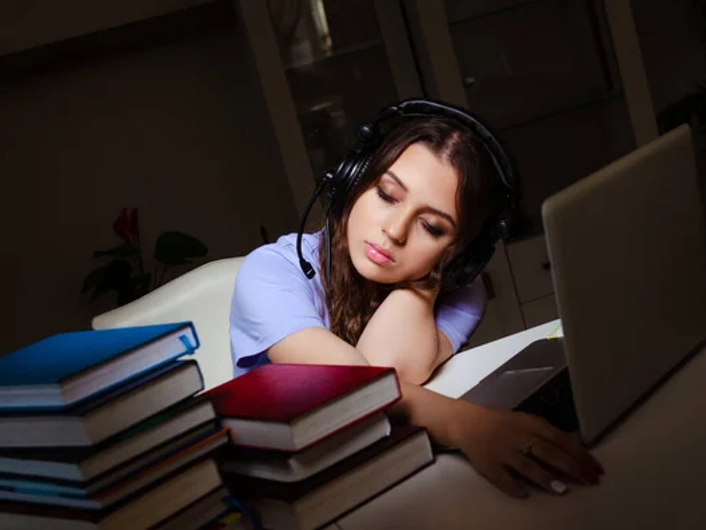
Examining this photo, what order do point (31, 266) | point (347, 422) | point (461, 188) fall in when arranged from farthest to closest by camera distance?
point (31, 266)
point (461, 188)
point (347, 422)

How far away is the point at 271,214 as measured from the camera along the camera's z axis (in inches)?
129

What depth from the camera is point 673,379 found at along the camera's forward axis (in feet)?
3.13

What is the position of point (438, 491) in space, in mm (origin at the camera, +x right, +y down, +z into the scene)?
(77, 203, 812)

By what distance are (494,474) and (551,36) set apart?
264 cm

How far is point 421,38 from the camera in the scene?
9.83 feet

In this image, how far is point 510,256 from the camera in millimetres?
3014

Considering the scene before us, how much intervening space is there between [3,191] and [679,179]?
8.50ft

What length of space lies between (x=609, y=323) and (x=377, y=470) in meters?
0.25

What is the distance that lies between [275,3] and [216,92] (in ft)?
1.41

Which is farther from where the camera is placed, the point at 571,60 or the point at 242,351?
the point at 571,60

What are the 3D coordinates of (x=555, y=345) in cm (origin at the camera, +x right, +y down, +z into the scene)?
(25, 10, 113)

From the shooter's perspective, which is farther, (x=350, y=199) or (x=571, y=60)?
(x=571, y=60)

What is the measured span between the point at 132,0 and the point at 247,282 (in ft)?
6.09

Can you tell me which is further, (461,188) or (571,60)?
(571,60)

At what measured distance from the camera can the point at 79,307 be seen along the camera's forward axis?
3132mm

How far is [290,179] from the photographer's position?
9.59 feet

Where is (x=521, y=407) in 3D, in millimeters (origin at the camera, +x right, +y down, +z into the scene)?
(171, 145, 921)

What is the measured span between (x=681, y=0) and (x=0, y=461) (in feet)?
10.6

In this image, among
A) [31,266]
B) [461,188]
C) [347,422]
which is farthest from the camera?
[31,266]

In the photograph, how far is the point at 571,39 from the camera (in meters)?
3.18

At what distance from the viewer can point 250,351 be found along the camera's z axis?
47.2 inches

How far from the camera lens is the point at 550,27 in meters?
3.17
